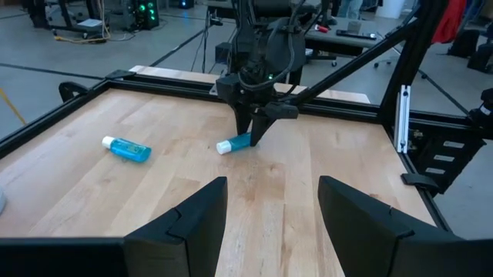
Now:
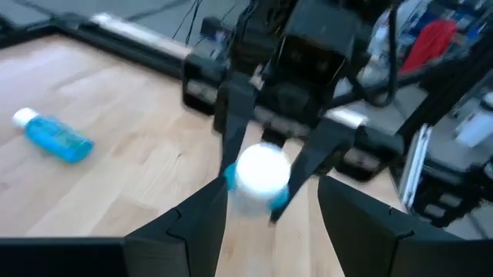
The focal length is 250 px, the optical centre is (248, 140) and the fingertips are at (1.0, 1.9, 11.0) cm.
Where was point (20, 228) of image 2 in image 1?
[119, 204]
